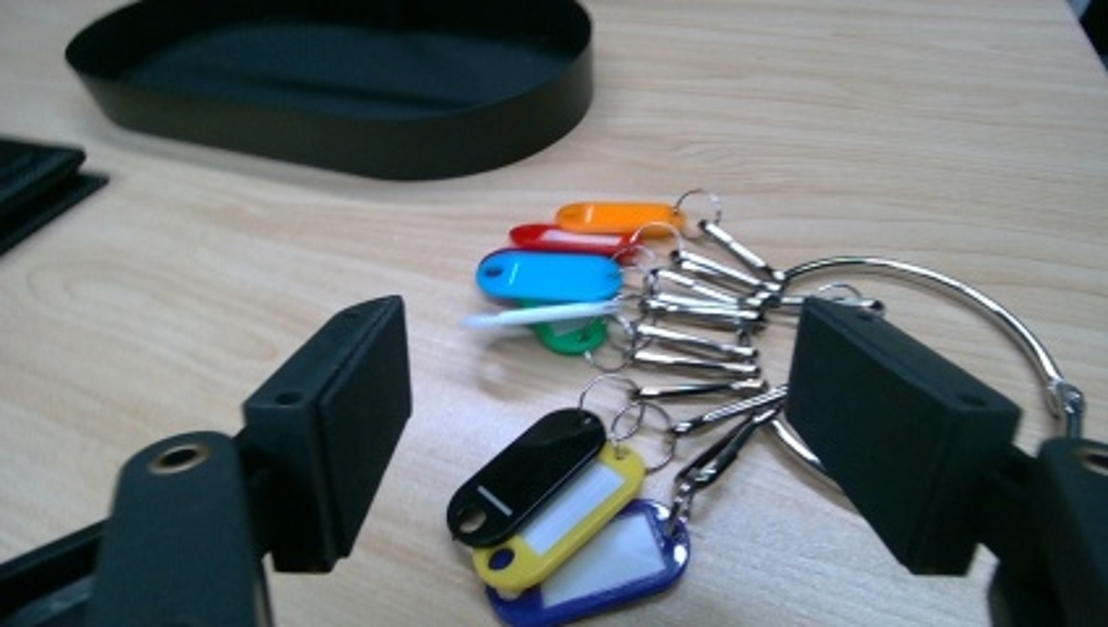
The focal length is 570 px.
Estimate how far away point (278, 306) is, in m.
0.20
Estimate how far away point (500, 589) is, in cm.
12.3
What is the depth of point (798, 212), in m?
0.21
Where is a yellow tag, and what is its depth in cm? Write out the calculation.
Pixel: (513, 565)
Edges: (490, 581), (638, 460)
Span in the image = sqrt((638 - 490)^2 + (581 - 460)^2) = 191 px
Real span: about 4.5 cm
Depth = focal length * real span / span in the image = 570 * 4.5 / 191 = 13.4 cm
